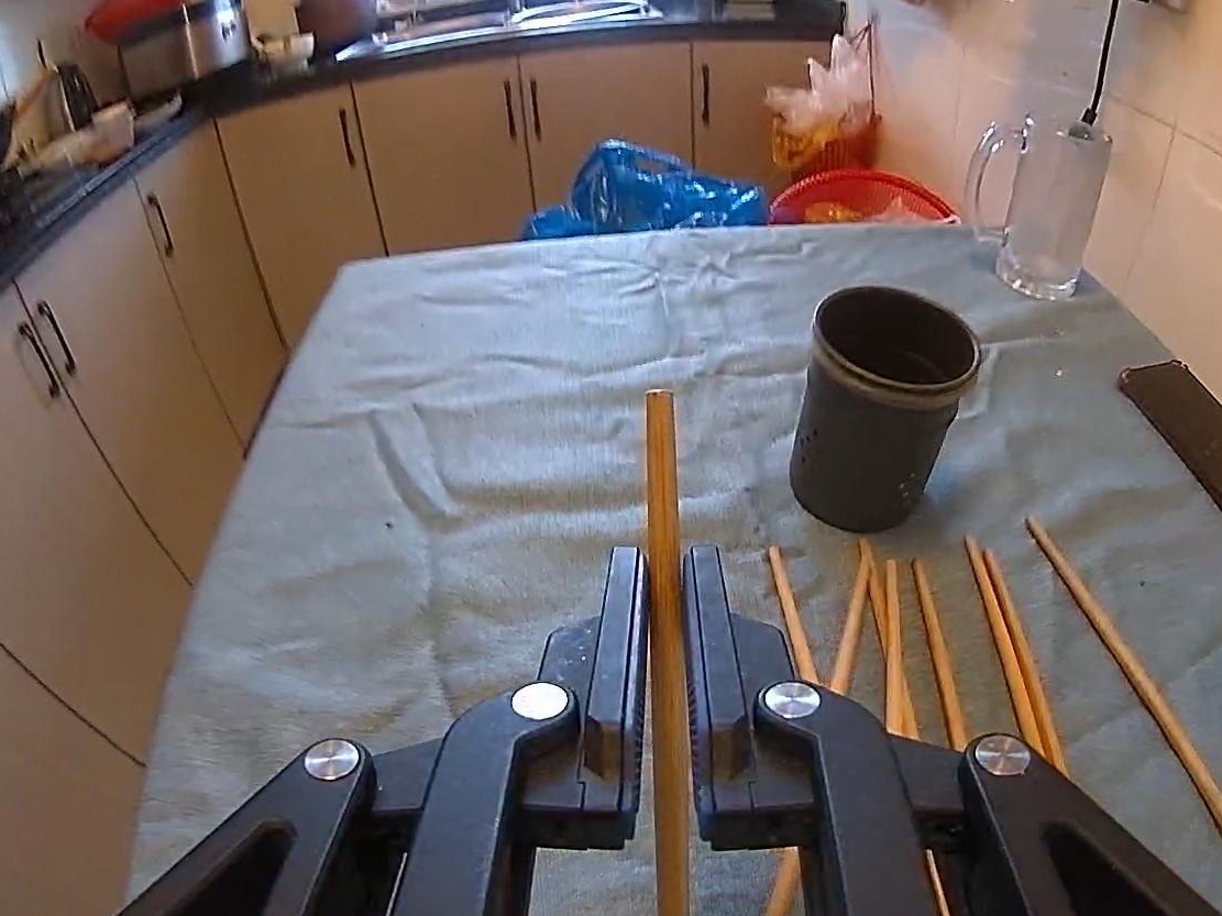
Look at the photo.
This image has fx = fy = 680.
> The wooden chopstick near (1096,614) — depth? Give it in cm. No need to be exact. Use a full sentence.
The z-distance from the camera to the wooden chopstick near (1096,614) is 28 cm.
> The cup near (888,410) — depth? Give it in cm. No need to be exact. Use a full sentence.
The z-distance from the camera to the cup near (888,410) is 28 cm.
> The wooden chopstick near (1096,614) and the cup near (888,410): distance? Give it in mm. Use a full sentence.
A straight line from the wooden chopstick near (1096,614) to the cup near (888,410) would be 161 mm long.
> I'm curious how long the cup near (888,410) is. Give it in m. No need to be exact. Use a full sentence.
At full length, the cup near (888,410) measures close to 0.12 m.
